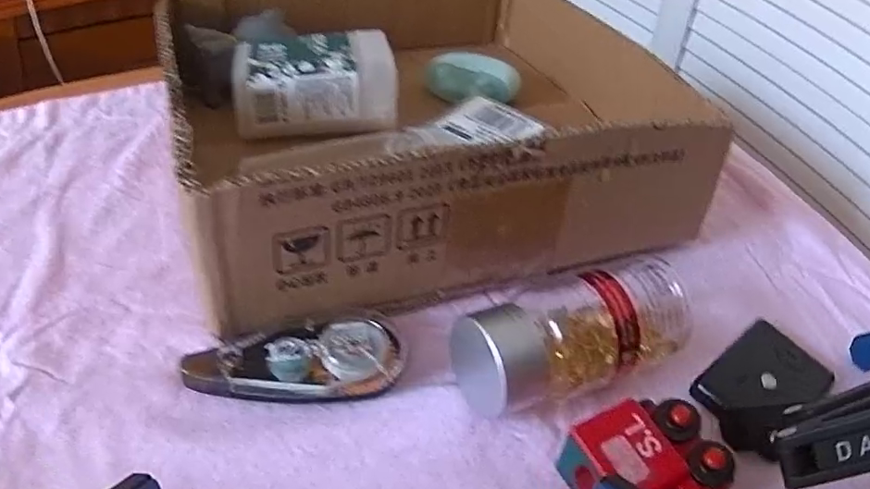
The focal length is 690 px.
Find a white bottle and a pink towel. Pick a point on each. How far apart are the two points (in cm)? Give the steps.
White bottle: pixel (312, 83), depth ≈ 33.1 cm
Pink towel: pixel (16, 273), depth ≈ 30.5 cm
Difference across the image ≈ 17.3 cm
Depth difference = 33.1 - 30.5 = 2.6 cm
Distance = √(difference across the image² + depth difference²) = √(17.3² + 2.6²) = 17.5 cm
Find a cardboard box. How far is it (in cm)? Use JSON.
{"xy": [460, 217], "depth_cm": 27.1}
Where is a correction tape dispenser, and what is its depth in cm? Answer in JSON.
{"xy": [303, 356], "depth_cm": 26.4}
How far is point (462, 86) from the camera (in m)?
0.40
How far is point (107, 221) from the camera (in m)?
0.34
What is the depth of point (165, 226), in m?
0.34
